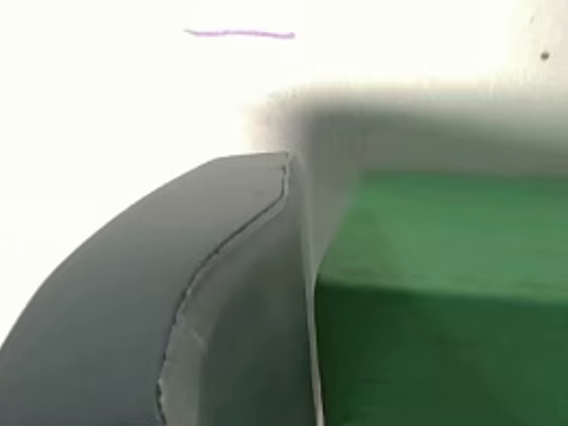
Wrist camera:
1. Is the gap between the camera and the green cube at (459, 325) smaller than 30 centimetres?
Yes
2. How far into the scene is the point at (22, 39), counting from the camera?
Around 16.5 centimetres
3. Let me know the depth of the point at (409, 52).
Around 14.6 centimetres
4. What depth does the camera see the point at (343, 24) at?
Around 14.7 centimetres
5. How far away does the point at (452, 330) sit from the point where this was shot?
Around 12.4 centimetres
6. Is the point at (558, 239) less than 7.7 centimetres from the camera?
No
